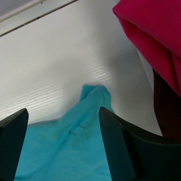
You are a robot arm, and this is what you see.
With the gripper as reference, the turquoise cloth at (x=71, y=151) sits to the right.
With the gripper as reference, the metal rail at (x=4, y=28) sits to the left.
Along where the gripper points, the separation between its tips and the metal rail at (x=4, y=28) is 175 mm.
